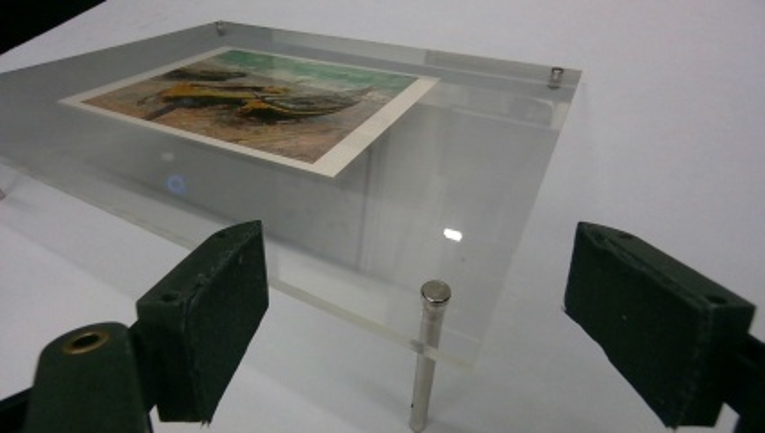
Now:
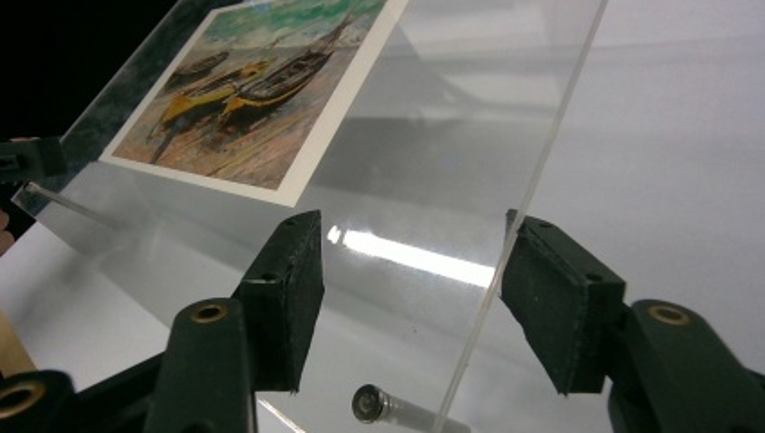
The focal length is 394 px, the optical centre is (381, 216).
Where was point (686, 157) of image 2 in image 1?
[598, 172]
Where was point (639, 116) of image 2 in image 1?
[565, 138]
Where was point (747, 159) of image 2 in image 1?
[637, 179]
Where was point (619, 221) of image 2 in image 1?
[551, 211]
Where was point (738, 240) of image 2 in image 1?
[633, 233]
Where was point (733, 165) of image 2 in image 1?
[628, 181]
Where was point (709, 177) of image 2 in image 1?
[614, 188]
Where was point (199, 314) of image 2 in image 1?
on the gripper
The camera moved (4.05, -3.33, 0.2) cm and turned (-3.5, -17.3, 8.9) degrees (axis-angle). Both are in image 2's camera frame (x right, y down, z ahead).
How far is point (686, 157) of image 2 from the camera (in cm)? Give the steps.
Match in image 1: (598, 172)
Lens distortion: small
Corrected for the turn = (598, 172) rotated by (3.5, 17.3, -8.9) degrees = (780, 79)
Disparity in x = 780 - 686 = 94 px
Pixels from centre = 780 - 381 = 399 px
Depth = (focal length * move right - pixels from centre * move ahead) / disparity = (394 * 4.05 - 399 * 0.2) / 94 = (1595.7 - 79.8) / 94 = 1515.9 / 94 = 16.1 cm
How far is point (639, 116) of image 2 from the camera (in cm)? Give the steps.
Match in image 1: (565, 138)
Lens distortion: small
Corrected for the turn = (565, 138) rotated by (3.5, 17.3, -8.9) degrees = (723, 47)
Disparity in x = 723 - 639 = 84 px
Pixels from centre = 723 - 381 = 342 px
Depth = (focal length * move right - pixels from centre * move ahead) / disparity = (394 * 4.05 - 342 * 0.2) / 84 = (1595.7 - 68.4) / 84 = 1527.3 / 84 = 18.2 cm
